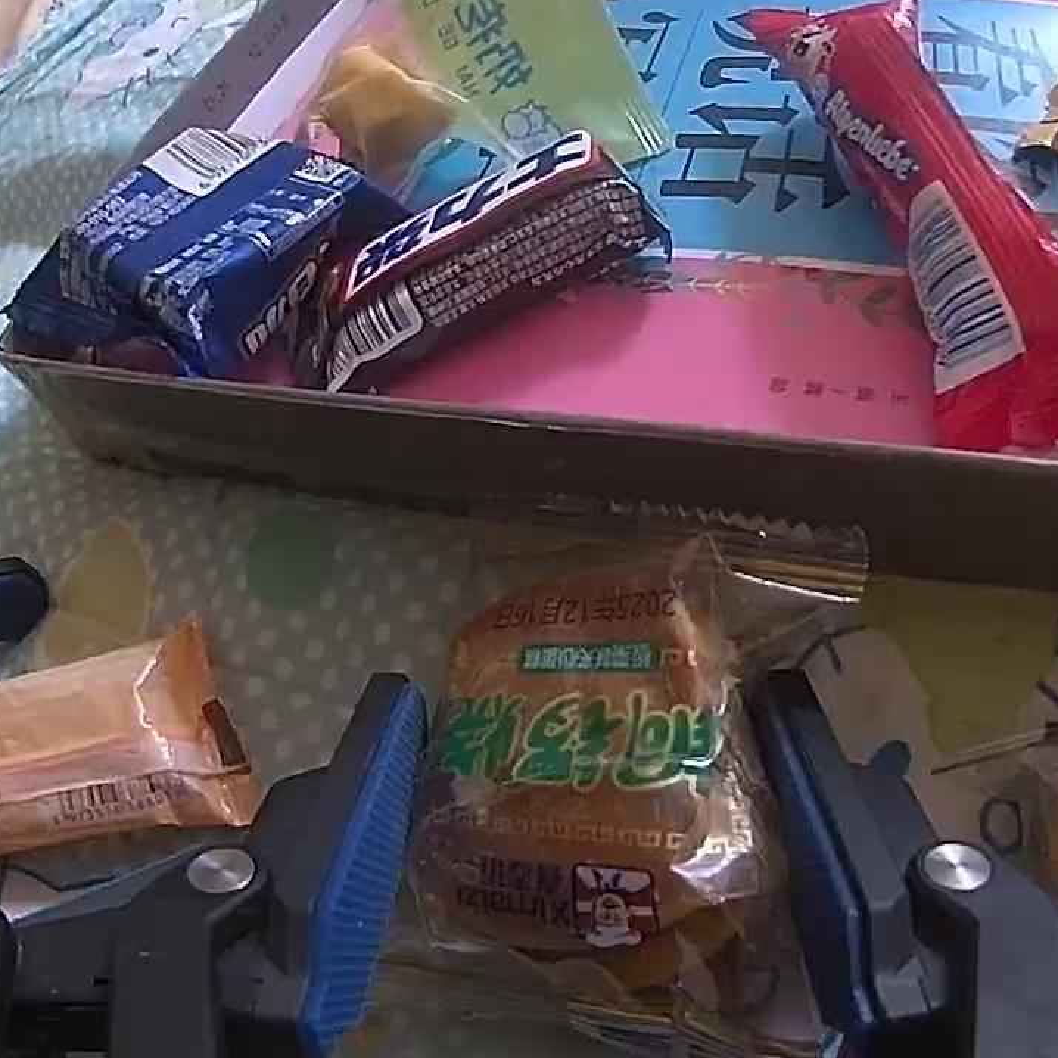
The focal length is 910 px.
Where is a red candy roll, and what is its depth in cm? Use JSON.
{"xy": [957, 255], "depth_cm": 13.2}
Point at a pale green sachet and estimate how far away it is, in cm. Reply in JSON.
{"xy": [531, 36], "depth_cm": 19.5}
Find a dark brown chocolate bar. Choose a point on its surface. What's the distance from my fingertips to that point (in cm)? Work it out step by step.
Where the fingertips would meet: pixel (599, 713), depth ~ 12.9 cm
Dark brown chocolate bar: pixel (487, 271), depth ~ 16.2 cm
Forward = object depth - fingertip depth = 16.2 - 12.9 = 3.3 cm
Right of the fingertips ~ -2.0 cm
Down from the fingertips ~ -7.2 cm
Distance = sqrt(forward**2 + right**2 + down**2) = sqrt(3.3**2 + (-2.0)**2 + (-7.2)**2) = 8.2 cm
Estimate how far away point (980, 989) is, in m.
0.060
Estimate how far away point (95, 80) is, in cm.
29.4
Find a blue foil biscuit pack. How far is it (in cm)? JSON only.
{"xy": [204, 255], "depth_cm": 15.9}
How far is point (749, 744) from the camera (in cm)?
10.3
